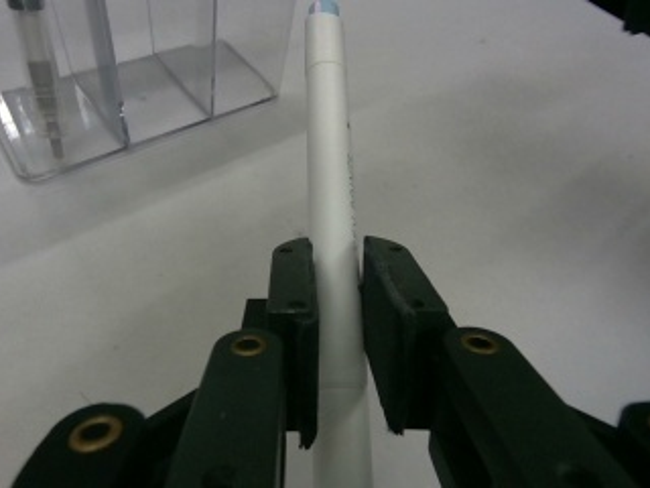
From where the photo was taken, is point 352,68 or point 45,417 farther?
point 352,68

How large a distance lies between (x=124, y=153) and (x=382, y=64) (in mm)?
162

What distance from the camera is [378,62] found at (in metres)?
0.268

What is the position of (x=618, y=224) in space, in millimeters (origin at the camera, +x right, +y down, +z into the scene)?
(146, -10, 227)

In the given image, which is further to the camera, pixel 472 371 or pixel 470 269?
pixel 470 269

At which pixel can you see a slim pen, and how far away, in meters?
(37, 70), 0.136 meters

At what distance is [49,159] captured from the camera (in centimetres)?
16.3

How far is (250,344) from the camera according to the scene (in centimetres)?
6.9

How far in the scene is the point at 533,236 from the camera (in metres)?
0.209

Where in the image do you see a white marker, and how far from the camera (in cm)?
[332,153], 11.0 cm

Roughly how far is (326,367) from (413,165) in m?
0.153

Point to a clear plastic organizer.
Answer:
(114, 82)

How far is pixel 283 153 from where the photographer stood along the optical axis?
20.6 centimetres

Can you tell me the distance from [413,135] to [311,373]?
0.603ft

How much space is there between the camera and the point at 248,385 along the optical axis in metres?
0.059

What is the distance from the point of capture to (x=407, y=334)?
73mm

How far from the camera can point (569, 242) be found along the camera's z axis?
0.212m

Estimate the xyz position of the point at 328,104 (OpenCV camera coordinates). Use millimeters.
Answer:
(1, -39, 123)

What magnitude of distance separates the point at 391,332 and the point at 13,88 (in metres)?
0.141

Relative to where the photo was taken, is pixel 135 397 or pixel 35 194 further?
pixel 35 194
